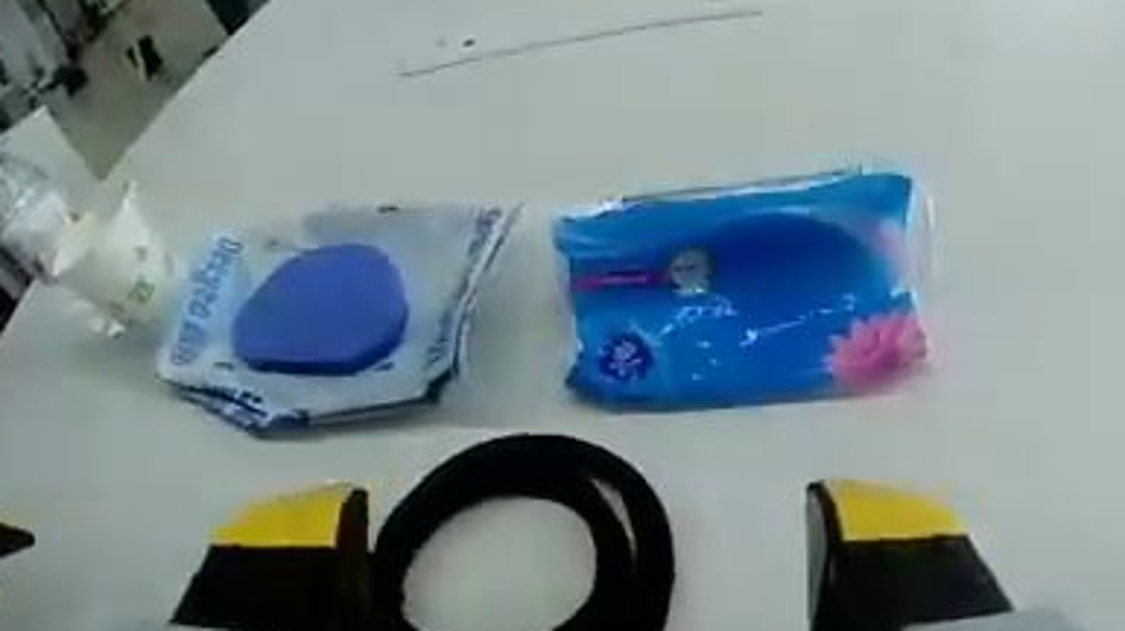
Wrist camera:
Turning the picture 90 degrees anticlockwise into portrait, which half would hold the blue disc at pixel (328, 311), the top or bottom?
Bottom.
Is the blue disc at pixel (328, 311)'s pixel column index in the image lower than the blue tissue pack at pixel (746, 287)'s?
Yes.
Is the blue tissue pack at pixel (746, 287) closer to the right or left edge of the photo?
Right.
